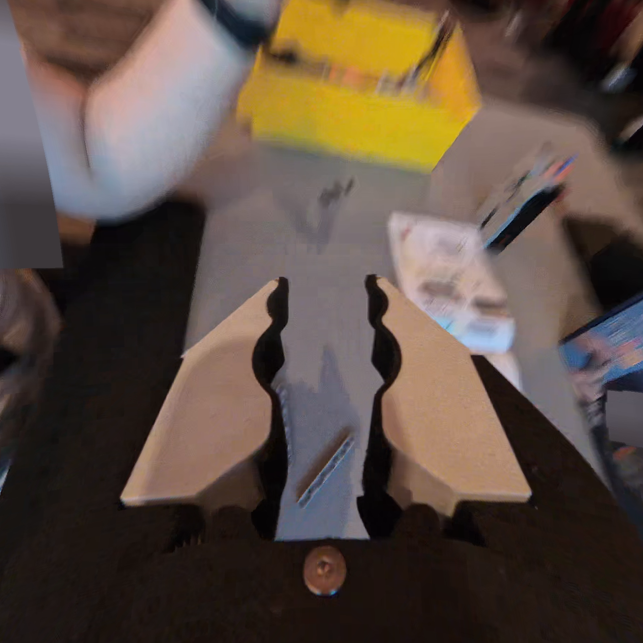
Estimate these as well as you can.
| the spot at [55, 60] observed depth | 151.4 cm |
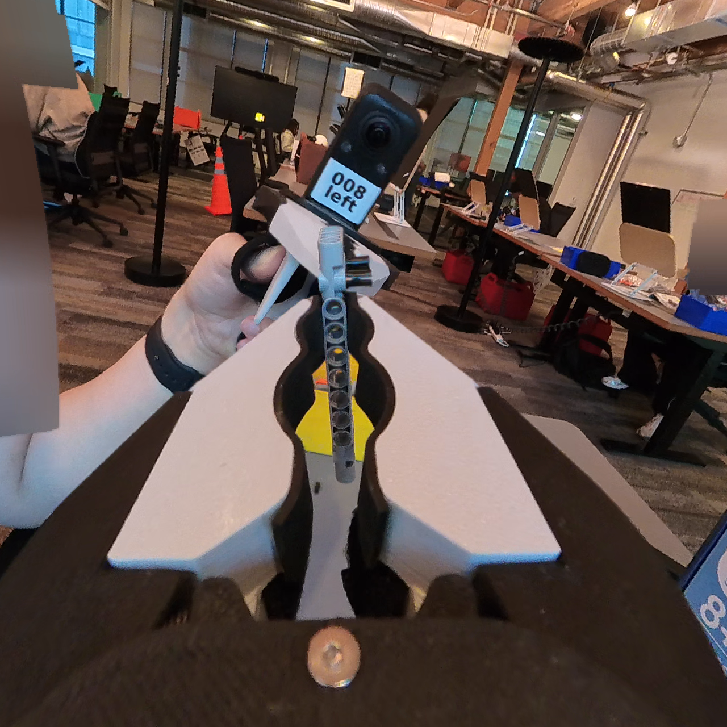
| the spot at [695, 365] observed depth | 226.4 cm |
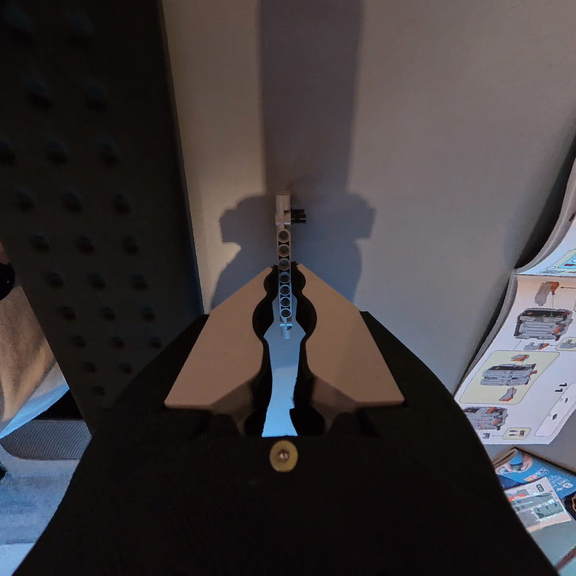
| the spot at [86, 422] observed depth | 18.6 cm |
